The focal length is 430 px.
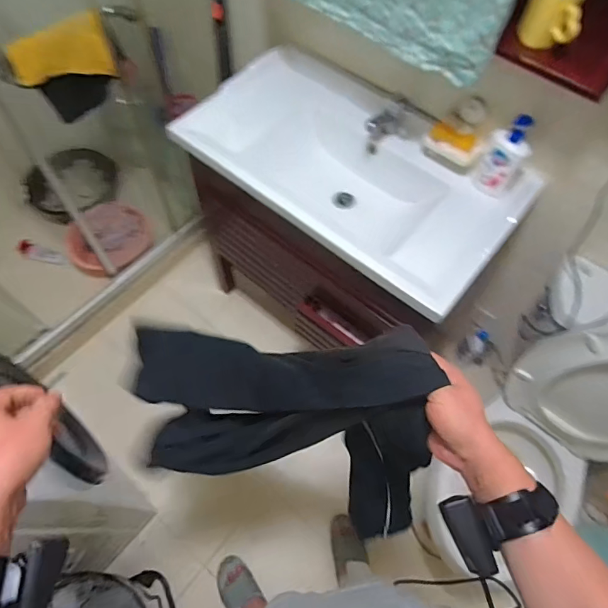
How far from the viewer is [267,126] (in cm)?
115.2

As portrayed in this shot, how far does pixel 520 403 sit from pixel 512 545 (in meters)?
0.880

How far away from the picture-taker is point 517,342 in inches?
54.05

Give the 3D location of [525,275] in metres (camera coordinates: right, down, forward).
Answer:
(0.654, -0.084, 1.256)

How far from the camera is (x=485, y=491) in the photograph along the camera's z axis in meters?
0.434

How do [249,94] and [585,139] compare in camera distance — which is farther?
[249,94]

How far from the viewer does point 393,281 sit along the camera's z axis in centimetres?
89.1

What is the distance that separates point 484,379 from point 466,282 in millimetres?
959

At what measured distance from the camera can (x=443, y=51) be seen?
814mm

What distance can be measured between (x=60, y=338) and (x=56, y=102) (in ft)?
2.890

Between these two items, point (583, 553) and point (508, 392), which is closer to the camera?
point (583, 553)

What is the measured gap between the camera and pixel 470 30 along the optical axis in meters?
0.763

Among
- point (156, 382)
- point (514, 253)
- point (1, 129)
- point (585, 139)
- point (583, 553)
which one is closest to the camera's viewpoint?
point (583, 553)

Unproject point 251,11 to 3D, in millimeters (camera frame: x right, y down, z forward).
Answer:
(-156, -869, 1267)

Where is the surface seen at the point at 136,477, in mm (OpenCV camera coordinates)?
(-565, 584, 1436)

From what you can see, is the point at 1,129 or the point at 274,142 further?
the point at 1,129

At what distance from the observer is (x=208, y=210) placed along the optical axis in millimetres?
1303

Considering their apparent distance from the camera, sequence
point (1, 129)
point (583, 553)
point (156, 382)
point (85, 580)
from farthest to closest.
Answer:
point (1, 129) → point (85, 580) → point (156, 382) → point (583, 553)

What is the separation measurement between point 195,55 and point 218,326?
1.013 m

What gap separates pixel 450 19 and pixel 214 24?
744 mm

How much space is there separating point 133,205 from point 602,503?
2104mm

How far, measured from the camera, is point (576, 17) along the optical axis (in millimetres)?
714

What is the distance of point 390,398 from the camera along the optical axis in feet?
1.627
